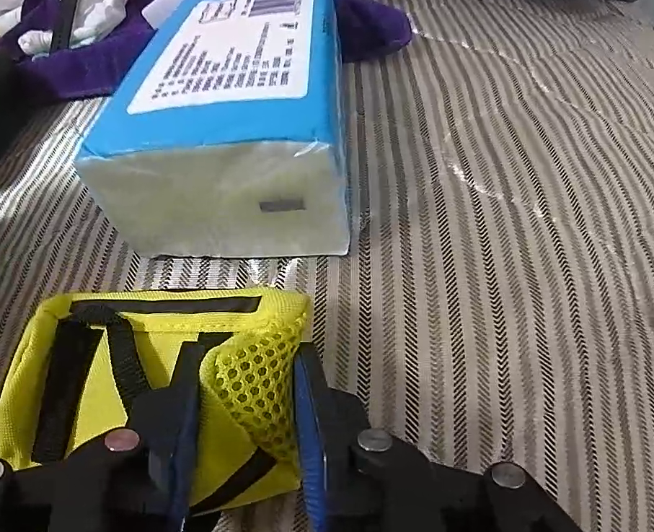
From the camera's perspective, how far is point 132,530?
0.060 m

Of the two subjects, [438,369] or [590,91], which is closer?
[438,369]

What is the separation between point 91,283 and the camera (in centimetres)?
17.3

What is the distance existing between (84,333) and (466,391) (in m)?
0.124

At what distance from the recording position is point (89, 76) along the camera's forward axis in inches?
10.04

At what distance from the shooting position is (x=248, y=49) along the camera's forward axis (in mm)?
157

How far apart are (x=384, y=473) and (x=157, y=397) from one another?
4.9cm

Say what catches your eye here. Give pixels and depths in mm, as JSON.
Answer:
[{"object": "blue tissue pack", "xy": [233, 113], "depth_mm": 131}]

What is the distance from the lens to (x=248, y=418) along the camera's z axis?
0.098 m

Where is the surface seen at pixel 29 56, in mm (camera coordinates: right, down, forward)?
(-269, -196, 311)

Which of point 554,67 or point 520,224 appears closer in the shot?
point 520,224

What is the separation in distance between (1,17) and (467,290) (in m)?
0.623

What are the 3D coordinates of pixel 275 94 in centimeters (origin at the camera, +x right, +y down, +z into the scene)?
(-1.6, -5.5, 13.5)

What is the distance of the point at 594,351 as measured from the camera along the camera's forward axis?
0.458 feet

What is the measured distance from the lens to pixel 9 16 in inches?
15.54

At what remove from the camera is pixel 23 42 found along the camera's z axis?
29.8 cm

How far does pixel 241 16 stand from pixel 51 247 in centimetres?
14.6

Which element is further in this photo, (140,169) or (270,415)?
(140,169)
